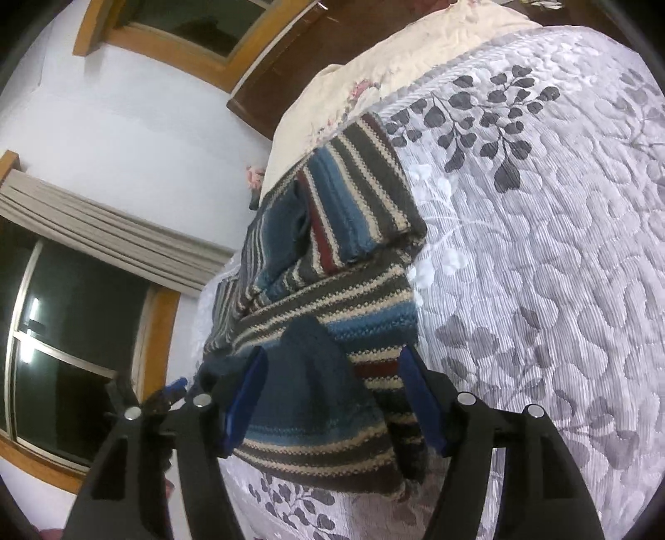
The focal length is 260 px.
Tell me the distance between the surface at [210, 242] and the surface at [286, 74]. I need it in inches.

about 47.8 in

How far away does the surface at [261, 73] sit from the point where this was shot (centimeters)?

about 120.1 cm

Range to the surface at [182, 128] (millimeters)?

about 1520 mm

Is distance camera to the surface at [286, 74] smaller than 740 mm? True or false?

false

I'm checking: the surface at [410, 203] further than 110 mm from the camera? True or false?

true

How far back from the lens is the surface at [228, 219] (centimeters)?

about 175.6 cm

